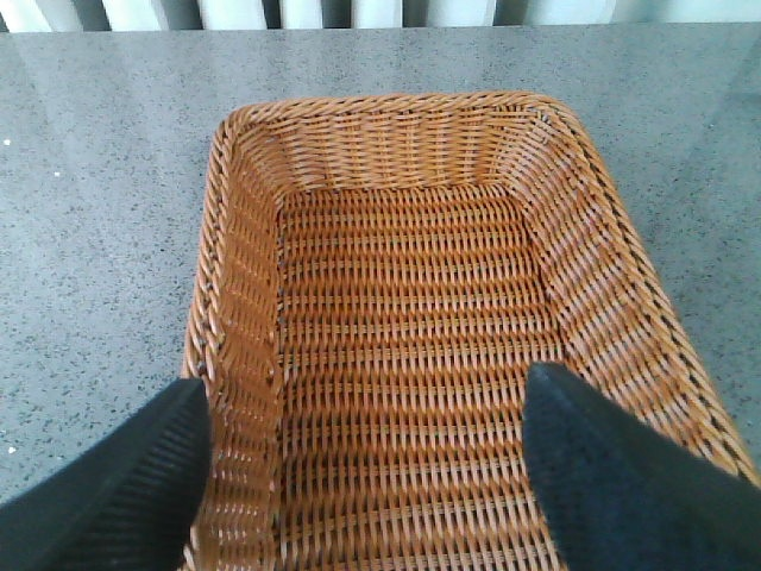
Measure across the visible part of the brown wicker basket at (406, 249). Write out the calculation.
Physical size ≈ 24.5 cm
Edges: (186, 335), (681, 329)
Size in pixels = sqrt((681 - 186)^2 + (335 - 329)^2) = 495 px
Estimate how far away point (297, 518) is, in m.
0.285
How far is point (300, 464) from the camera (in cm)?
29.8
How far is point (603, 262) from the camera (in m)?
0.336
